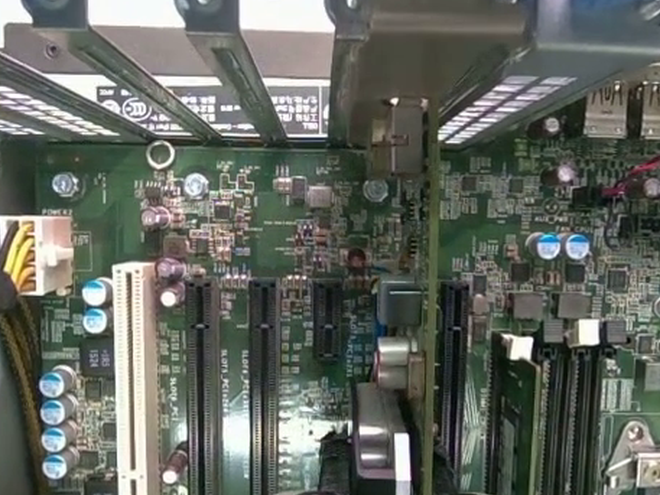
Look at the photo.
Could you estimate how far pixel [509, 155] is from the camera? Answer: 187 millimeters.
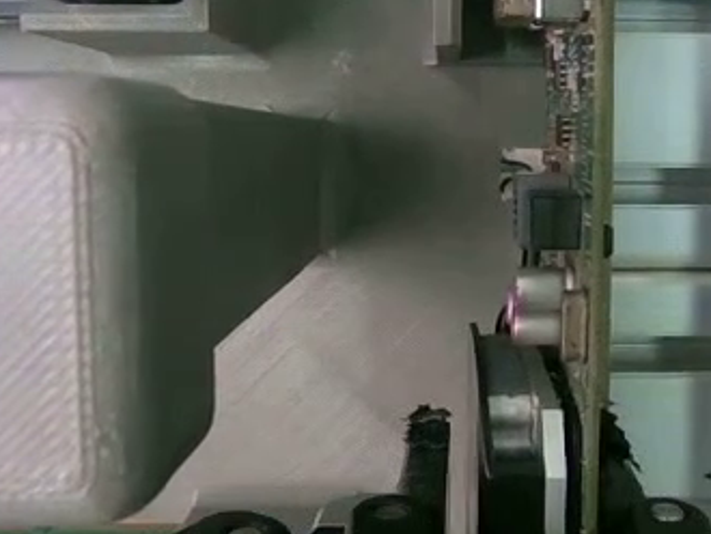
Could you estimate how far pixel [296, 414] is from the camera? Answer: 202 millimeters.
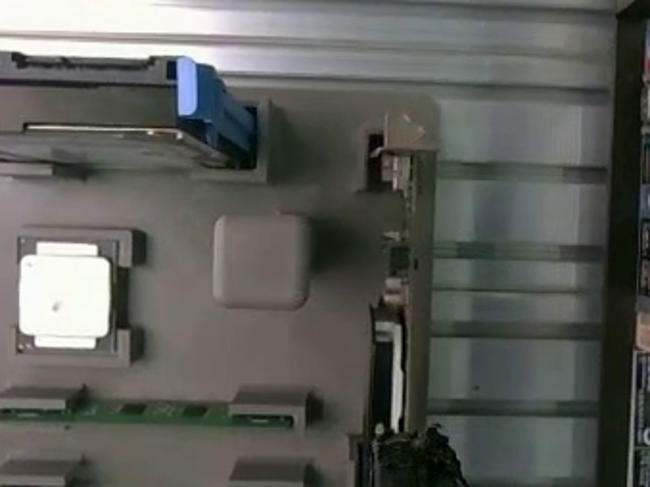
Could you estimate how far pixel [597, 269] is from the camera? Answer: 372 millimeters.
